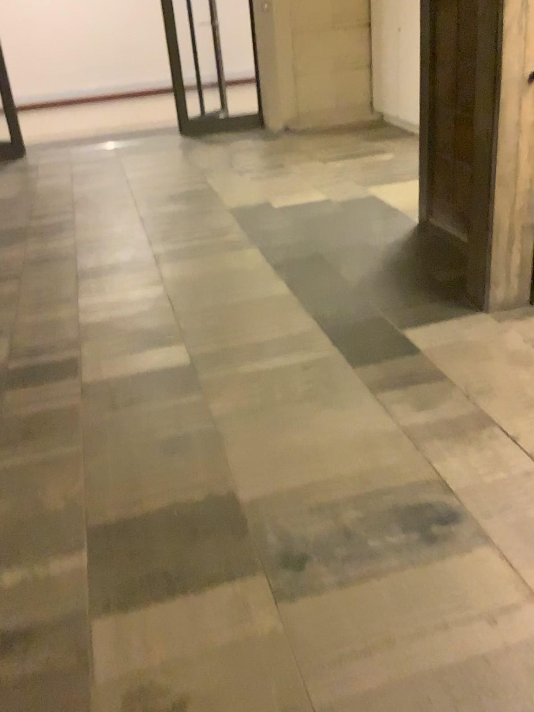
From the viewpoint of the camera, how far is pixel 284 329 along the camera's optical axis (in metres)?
3.16

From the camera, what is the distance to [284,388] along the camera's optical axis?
2.70 metres

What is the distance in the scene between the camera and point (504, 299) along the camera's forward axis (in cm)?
308

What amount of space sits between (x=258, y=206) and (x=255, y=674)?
3.61 m

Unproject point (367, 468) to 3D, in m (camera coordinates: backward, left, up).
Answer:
(-2.24, -0.32, -0.35)

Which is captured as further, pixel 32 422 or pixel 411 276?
pixel 411 276

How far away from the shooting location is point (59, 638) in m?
1.77

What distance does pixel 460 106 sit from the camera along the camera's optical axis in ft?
11.8

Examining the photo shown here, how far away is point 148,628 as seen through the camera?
1.76 metres

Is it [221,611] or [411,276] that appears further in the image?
[411,276]

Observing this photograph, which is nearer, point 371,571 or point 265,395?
point 371,571

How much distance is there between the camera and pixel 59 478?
7.60 feet

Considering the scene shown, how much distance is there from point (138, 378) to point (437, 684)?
67.5 inches

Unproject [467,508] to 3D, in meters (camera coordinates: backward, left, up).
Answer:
(-2.04, -0.57, -0.43)

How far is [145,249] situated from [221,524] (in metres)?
2.50

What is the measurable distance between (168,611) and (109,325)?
72.2 inches

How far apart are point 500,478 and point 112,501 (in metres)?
1.17

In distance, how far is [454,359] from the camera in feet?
9.24

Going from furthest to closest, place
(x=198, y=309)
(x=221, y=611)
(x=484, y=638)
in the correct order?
(x=198, y=309), (x=221, y=611), (x=484, y=638)

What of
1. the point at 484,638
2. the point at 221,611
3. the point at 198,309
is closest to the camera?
the point at 484,638

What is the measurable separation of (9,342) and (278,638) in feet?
7.05

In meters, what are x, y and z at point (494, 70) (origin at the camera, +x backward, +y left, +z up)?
(-2.65, -0.87, 1.09)

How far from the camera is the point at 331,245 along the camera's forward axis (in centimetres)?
404
